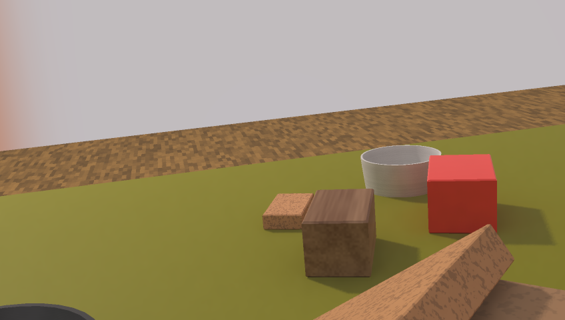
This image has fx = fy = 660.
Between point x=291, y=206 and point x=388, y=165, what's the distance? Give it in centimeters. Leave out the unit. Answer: 9.0
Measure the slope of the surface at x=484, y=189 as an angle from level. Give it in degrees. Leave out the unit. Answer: 90
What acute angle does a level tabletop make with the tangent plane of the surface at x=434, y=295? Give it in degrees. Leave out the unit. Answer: 55
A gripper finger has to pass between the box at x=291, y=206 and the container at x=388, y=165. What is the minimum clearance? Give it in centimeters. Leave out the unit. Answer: 5.3
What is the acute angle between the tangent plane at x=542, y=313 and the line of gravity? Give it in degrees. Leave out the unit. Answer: 90
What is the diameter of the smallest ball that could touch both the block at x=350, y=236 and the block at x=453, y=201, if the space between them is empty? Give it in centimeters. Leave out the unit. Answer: 3.6
